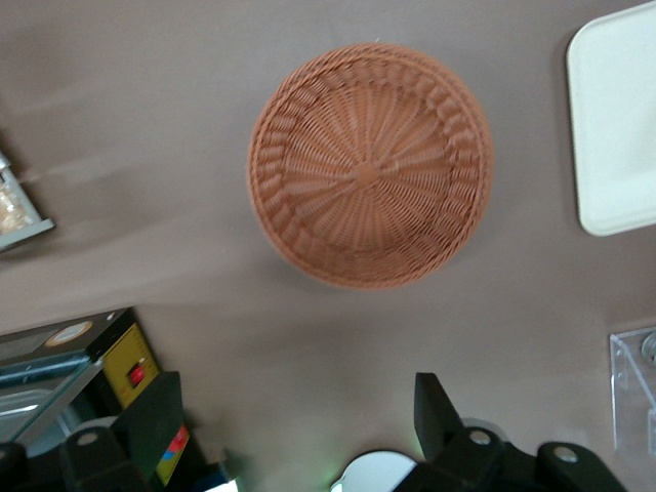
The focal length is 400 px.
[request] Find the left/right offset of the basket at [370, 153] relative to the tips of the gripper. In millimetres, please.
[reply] 65 right
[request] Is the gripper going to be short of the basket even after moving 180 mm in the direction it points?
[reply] Yes
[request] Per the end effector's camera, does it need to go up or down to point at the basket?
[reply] up
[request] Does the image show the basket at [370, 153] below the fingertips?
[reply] No
